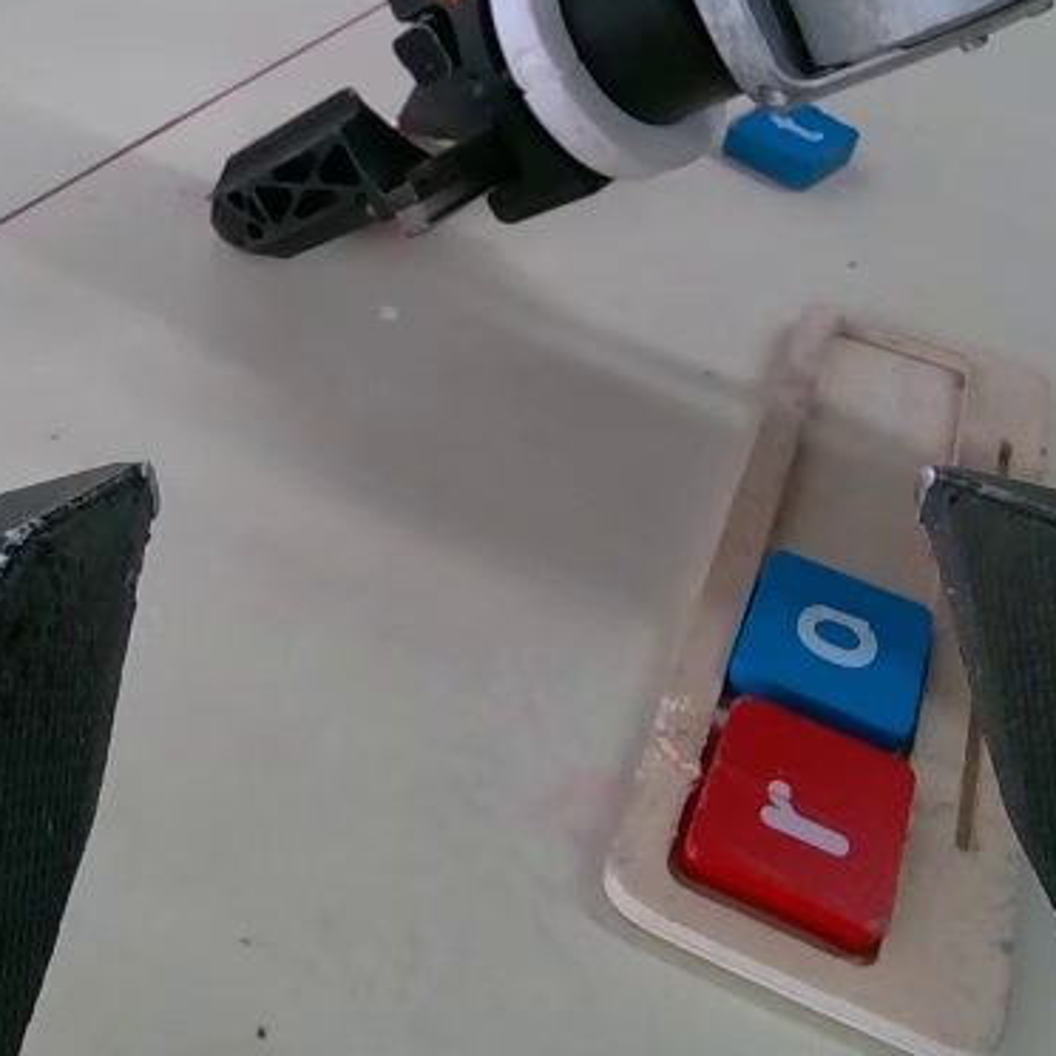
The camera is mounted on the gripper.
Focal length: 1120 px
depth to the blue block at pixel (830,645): 19.5cm.
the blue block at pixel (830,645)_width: 3.1cm.
